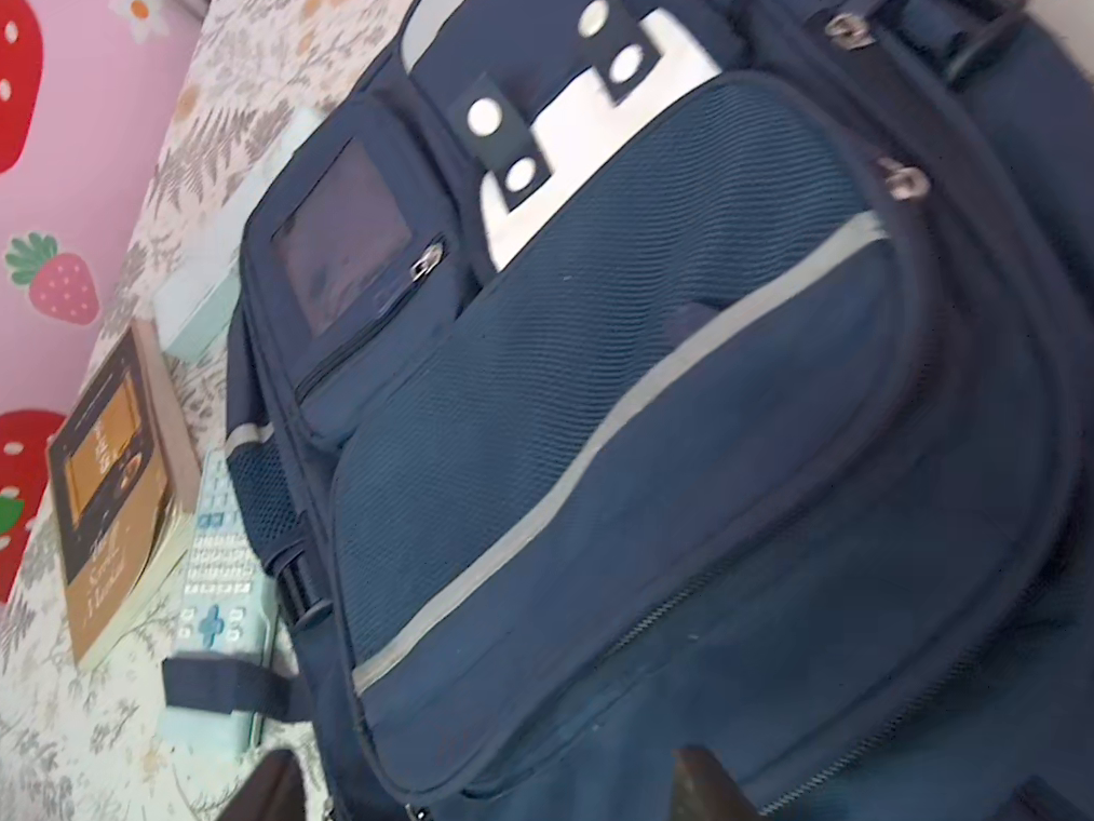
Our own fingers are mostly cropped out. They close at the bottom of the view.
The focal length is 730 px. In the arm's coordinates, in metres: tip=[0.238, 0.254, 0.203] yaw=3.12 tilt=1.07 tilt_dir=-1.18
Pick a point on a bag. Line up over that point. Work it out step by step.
Bag: at (703, 445)
Where the gripper would land: (829, 773)
Gap right in the image: about 0.005 m, ignoring height (the point only appears left of the landing spot because of the viewpoint)
Gap up in the image: about 0.074 m
Image right, in the arm's axes = (cos(yaw), sin(yaw)) = (cos(3.12), sin(3.12)) = (-1.000, 0.022)
Image up, in the arm's axes = (-sin(yaw), cos(yaw)) = (-0.022, -1.000)
Move = gap right * image right + gap up * image up = 0.005 * (-1.000, 0.022) + 0.074 * (-0.022, -1.000) = (-0.007, -0.074) m
New position = tip + move = (0.238, 0.254) + (-0.007, -0.074) = (0.231, 0.180) m
Length of the move = sqrt((-0.007)^2 + (-0.074)^2) = 0.074 m
Lined up already (within 0.02 m)? 0.074 >= 0.02, so no
